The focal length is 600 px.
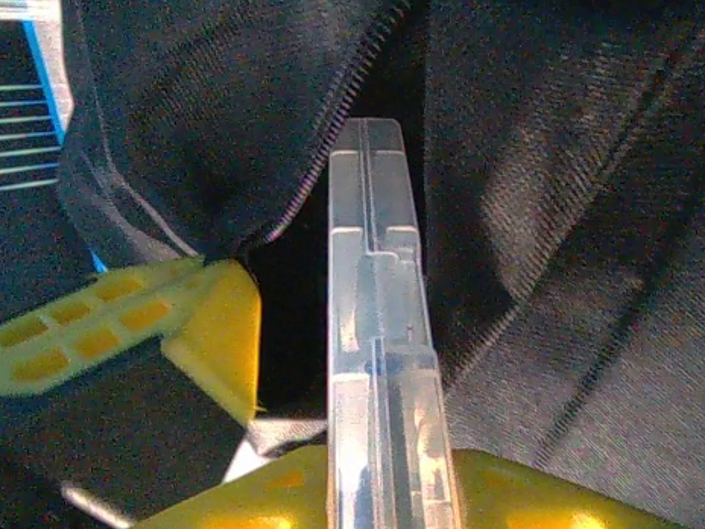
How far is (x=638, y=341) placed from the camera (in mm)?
108

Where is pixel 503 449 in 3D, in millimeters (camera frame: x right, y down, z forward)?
(38, 47, 149)

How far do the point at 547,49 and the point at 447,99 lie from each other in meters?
0.021

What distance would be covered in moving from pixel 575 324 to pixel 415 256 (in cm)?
4.6

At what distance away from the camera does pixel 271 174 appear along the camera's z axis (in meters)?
0.138

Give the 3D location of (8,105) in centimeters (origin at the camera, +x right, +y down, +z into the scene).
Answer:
(-38.2, -17.7, 68.0)

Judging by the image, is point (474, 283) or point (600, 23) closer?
point (600, 23)

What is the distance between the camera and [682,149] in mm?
91

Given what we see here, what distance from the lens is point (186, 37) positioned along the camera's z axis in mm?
144

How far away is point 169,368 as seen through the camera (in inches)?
5.05

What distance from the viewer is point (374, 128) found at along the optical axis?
0.114 meters

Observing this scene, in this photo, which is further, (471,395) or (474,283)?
(471,395)

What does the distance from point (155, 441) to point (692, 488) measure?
0.358 feet

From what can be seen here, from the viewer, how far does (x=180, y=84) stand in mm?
151

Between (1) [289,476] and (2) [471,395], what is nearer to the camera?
(1) [289,476]

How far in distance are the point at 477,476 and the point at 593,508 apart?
15 mm

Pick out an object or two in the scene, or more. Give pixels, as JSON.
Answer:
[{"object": "clear case", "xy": [382, 345]}]

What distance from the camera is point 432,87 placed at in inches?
4.21
